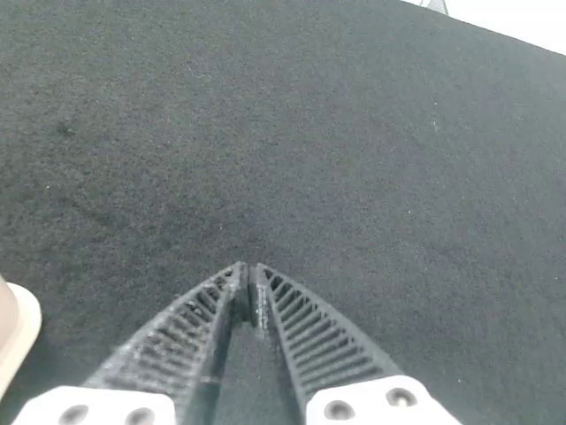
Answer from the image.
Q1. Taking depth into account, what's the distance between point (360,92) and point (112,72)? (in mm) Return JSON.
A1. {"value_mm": 149}

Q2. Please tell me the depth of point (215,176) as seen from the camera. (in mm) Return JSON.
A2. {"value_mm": 207}

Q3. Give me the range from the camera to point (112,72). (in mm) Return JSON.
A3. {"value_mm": 227}

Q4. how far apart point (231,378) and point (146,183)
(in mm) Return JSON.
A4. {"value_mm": 98}

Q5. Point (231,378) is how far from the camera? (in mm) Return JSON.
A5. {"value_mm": 164}

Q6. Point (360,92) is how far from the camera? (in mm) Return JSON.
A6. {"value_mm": 259}

